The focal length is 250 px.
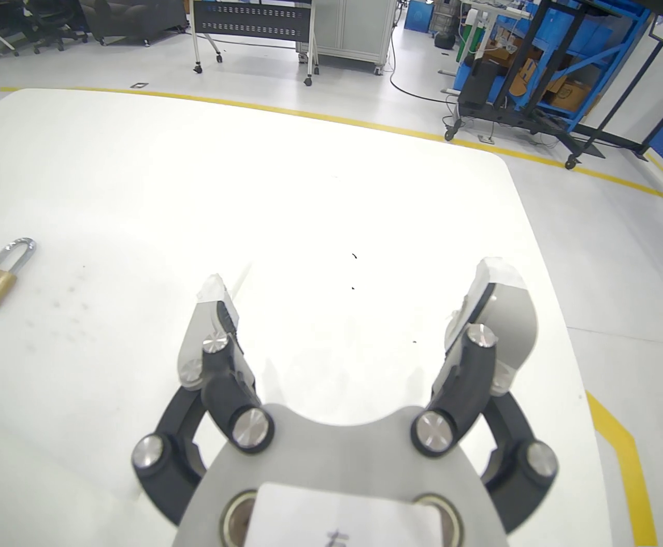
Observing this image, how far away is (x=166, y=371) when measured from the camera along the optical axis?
7.21 inches

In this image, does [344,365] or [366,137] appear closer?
[344,365]

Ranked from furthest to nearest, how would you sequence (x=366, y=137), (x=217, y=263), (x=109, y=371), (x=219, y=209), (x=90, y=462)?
(x=366, y=137) → (x=219, y=209) → (x=217, y=263) → (x=109, y=371) → (x=90, y=462)

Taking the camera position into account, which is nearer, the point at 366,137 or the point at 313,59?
the point at 366,137

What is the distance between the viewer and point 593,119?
2161 millimetres

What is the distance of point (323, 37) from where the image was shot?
2487 millimetres

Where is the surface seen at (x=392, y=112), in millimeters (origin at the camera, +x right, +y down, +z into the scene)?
(502, -1288, 2089)

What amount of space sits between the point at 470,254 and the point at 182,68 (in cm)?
340.1

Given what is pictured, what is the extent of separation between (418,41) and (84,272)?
18.229 feet

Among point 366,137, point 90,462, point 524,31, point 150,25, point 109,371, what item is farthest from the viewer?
point 150,25

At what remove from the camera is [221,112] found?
0.406 m

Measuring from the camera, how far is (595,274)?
117.8cm

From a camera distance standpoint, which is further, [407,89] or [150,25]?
[150,25]

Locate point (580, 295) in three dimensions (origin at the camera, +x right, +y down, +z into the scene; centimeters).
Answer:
(114.2, 15.7, 108.8)

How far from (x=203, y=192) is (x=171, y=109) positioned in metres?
0.237

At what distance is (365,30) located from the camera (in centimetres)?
238.8

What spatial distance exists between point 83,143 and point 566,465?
66.1 centimetres

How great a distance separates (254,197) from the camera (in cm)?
30.0

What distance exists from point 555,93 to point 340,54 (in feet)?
7.024

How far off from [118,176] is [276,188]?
0.202 metres

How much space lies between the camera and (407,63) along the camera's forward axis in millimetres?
3040

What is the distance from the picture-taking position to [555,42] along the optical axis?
175.6 cm

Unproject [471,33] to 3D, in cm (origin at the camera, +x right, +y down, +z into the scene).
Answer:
(155.3, -260.9, 262.2)
